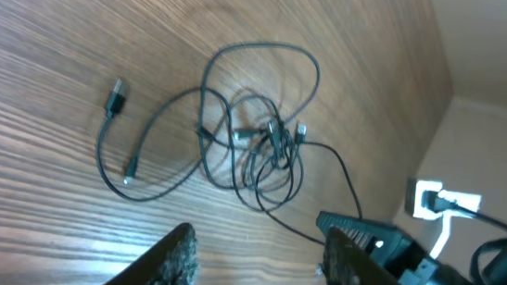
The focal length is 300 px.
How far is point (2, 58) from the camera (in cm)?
21.1
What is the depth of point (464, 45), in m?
0.708
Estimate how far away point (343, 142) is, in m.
0.570
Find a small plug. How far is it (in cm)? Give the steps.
Position in the image: (118, 96)
Opposite edges: (109, 116), (124, 83)
Span in pixels = sqrt((124 - 109)^2 + (116 - 83)^2) = 36 px
True span ≈ 3.3 cm
Distance from the camera = focal length * true span / span in pixels = 300 * 3.3 / 36 = 27.5 cm
